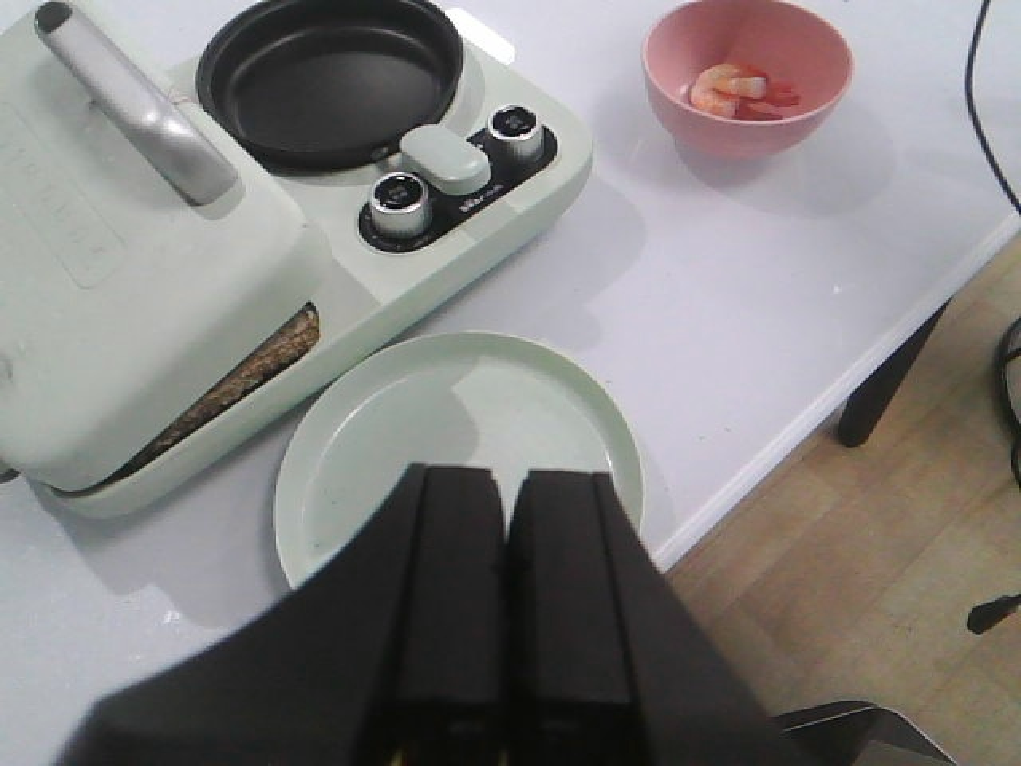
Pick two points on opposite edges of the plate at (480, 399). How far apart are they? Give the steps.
Actual size ≈ 17.9 cm
Opposite edges: (277, 475), (622, 416)
Size in the image = √((622 − 277)² + (475 − 416)²) = 350 px
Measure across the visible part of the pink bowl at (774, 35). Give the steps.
Actual size ≈ 12.9 cm
Opposite edges: (645, 78), (849, 78)
Size in the image = 849 − 645 = 204 px
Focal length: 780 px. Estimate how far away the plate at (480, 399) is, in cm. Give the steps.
Distance from the camera = focal length × actual size / size in the image = 780 × 17.9 / 350 = 39.9 cm
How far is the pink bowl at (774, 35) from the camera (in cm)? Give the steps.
Distance from the camera = focal length × actual size / size in the image = 780 × 12.9 / 204 = 49.3 cm
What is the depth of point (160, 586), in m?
0.39
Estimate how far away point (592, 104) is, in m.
0.58
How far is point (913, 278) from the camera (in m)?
0.48
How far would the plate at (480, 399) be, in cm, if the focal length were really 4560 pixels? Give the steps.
Distance from the camera = focal length × actual size / size in the image = 4560 × 17.9 / 350 = 233.2 cm
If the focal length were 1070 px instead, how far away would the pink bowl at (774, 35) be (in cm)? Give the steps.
Distance from the camera = focal length × actual size / size in the image = 1070 × 12.9 / 204 = 67.7 cm
